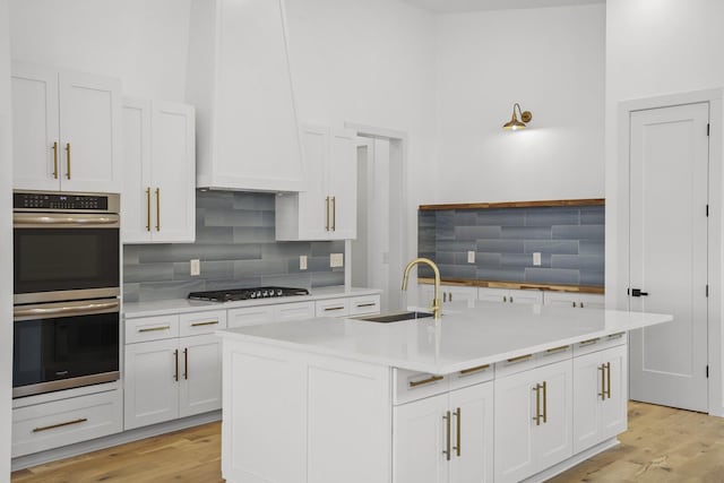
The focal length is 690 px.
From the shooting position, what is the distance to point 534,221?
21.2 feet

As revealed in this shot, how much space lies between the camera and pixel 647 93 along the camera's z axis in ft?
17.4

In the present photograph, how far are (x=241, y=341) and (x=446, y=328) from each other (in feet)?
3.33

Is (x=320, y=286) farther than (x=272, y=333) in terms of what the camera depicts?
Yes

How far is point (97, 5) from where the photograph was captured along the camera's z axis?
472 cm

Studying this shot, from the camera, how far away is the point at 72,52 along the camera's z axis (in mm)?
4594

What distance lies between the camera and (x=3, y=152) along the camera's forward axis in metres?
3.38

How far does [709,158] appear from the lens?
16.4 feet

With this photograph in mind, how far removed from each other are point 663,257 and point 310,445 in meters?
3.42

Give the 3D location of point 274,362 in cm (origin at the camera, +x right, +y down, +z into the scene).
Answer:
(-41, 56, 322)

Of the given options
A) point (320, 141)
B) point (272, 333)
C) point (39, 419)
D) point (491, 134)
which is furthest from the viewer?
point (491, 134)

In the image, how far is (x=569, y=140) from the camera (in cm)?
653

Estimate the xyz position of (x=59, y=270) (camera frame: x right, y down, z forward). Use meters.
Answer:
(-1.75, 0.17, 3.99)

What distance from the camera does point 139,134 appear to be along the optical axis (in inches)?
180

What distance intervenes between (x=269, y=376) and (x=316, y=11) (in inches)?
157

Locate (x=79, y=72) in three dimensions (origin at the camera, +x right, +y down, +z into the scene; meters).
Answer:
(-1.68, -1.00, 4.11)

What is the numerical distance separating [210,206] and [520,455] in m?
3.06

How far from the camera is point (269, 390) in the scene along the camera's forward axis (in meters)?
3.24

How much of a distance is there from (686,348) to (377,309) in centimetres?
246

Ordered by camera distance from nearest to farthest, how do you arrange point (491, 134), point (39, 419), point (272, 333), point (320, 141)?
point (272, 333)
point (39, 419)
point (320, 141)
point (491, 134)

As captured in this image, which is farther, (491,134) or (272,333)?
(491,134)

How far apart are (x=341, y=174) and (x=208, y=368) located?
82.7 inches
